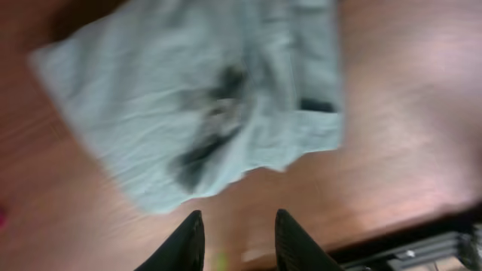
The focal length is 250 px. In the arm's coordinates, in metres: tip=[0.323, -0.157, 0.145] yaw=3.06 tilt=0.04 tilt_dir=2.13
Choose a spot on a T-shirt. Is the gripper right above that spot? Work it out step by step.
T-shirt: at (203, 98)
Going straight down, the gripper lands at: (237, 105)
Offset right in the image ≈ -0.027 m
Offset up in the image ≈ 0.009 m
Image right, in the arm's axes = (cos(yaw), sin(yaw)) = (cos(3.06), sin(3.06)) = (-0.997, 0.082)
Image up, in the arm's axes = (-sin(yaw), cos(yaw)) = (-0.082, -0.997)
Move = offset right × image right + offset up × image up = -0.027 × (-0.997, 0.082) + 0.009 × (-0.082, -0.997) = (0.026, -0.011) m
Target = tip + move = (0.323, -0.157) + (0.026, -0.011) = (0.349, -0.168) m
Length of the move = √(0.026² + (-0.011)²) = 0.028 m
Lined up (within 0.02 m)? 0.028 ≥ 0.02, so no
